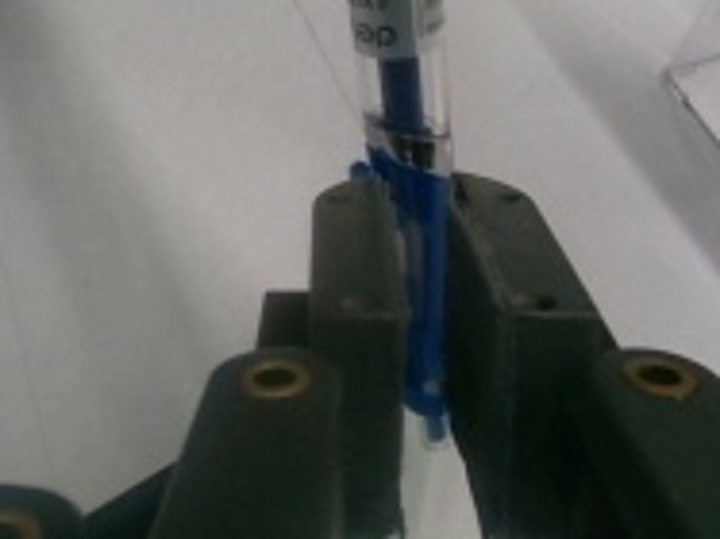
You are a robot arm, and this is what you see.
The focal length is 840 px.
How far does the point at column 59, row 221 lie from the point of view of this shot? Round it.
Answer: 7 in
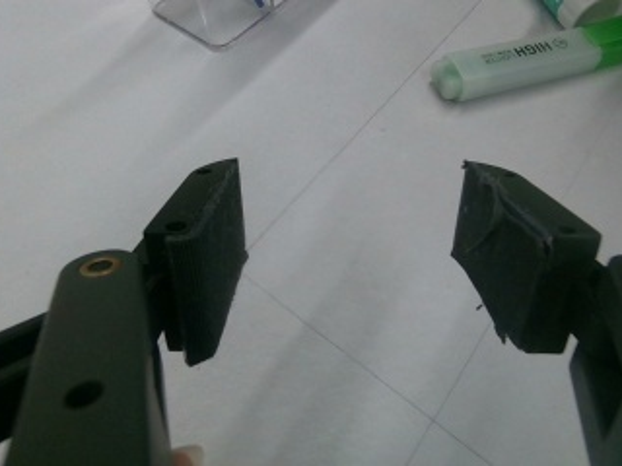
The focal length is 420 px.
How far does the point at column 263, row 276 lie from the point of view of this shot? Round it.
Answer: 7 in
